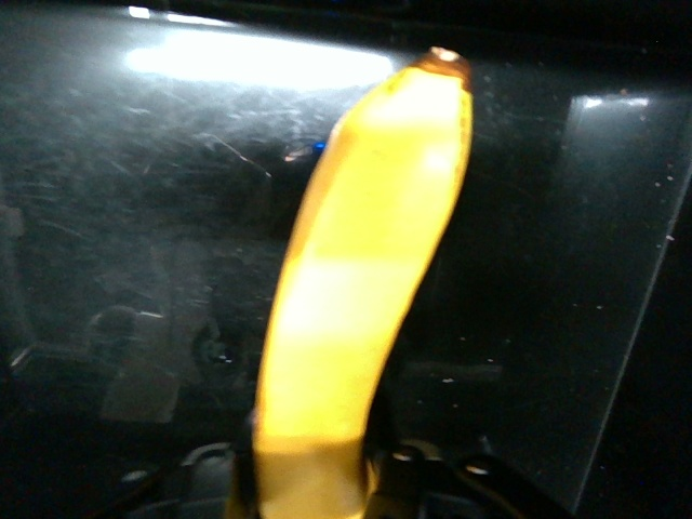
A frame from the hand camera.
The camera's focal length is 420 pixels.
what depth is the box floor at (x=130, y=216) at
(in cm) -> 13.0
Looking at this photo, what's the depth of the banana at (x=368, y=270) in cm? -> 9.9
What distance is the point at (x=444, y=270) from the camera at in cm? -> 13.7
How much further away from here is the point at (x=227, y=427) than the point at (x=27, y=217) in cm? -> 2.8
